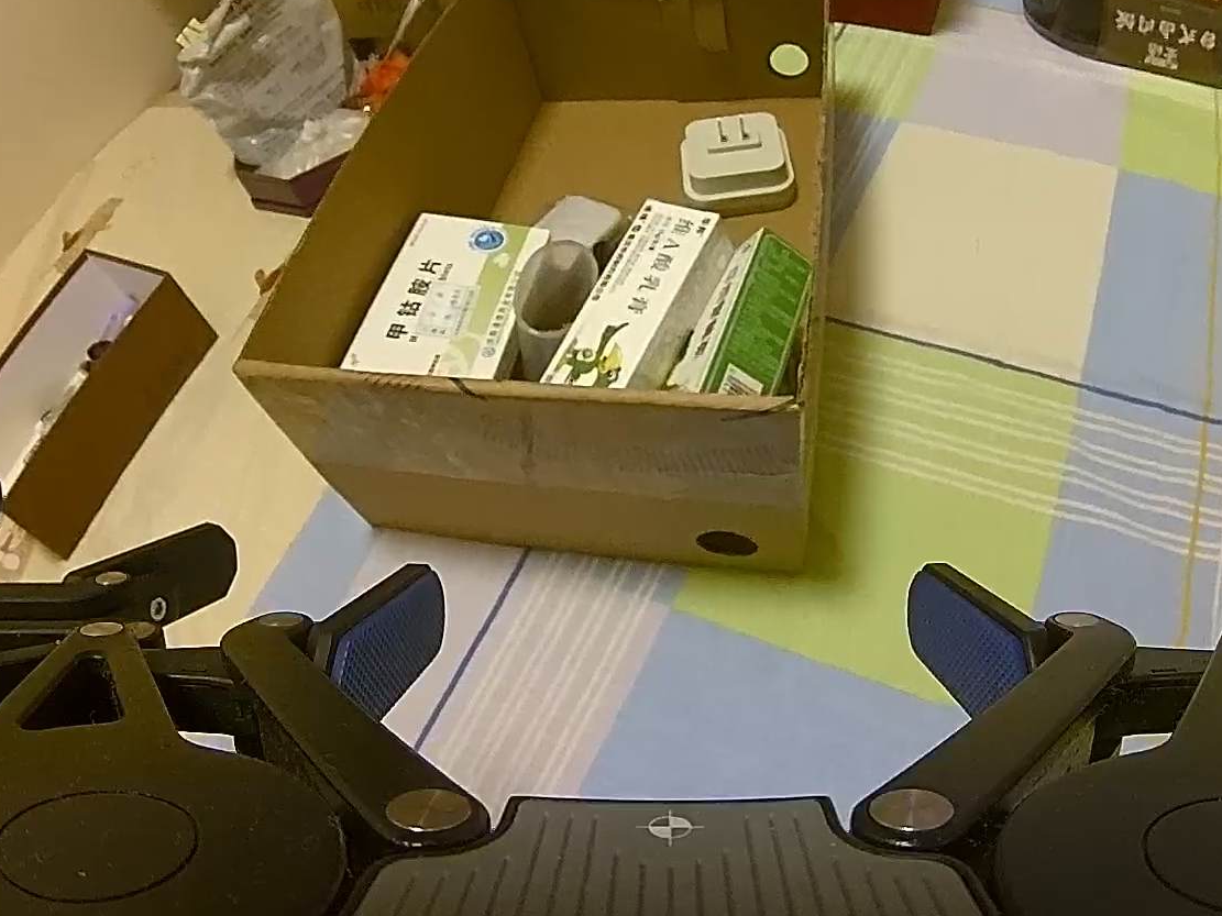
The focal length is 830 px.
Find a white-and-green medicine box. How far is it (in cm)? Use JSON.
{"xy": [643, 298], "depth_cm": 33.6}
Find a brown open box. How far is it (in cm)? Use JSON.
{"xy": [83, 403], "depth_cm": 73.5}
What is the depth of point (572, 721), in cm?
31.5
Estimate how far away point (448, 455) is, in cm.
30.1
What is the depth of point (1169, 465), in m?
0.336
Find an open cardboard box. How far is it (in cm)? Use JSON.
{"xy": [561, 462], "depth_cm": 28.7}
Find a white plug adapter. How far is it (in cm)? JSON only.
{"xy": [736, 159], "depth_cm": 45.6}
